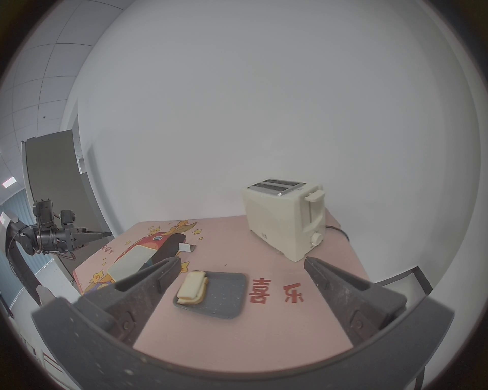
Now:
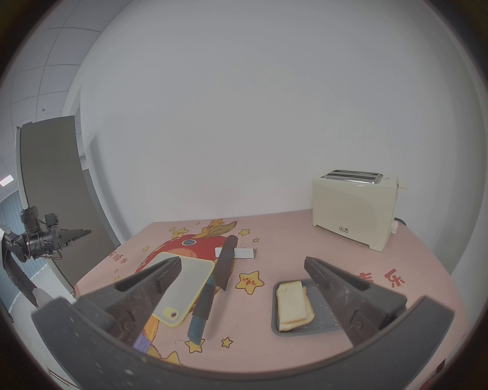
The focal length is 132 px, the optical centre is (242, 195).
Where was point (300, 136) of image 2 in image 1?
[307, 105]
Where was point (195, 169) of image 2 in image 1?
[203, 158]
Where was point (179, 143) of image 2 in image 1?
[186, 136]
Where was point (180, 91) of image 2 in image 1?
[178, 88]
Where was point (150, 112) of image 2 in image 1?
[159, 114]
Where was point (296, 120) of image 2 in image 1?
[301, 87]
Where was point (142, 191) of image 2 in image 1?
[165, 182]
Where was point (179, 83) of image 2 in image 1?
[176, 81]
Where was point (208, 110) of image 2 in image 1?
[205, 99]
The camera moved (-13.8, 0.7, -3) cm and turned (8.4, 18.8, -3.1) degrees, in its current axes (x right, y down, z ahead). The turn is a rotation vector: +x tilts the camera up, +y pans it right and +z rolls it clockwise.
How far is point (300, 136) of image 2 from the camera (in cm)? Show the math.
In image 1: (307, 105)
Lens distortion: too large to triangulate
Depth by eye ≈ 49.2 cm
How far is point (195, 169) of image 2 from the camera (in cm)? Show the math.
In image 1: (203, 158)
Lens distortion: small
Corrected for the turn = (203, 158) rotated by (-8.4, -18.8, 3.1) degrees = (153, 170)
Shift in x = 153 - 195 = -42 px
Pixels from centre = 153 - 242 = -89 px
Depth = (focal length × move right - pixels from centre × move ahead) / shift = (132 × (-13.8) - (-89) × (-3)) / (-42) = (-1821.6 - 267) / (-42) = -2088.6 / (-42) = 49.7 cm
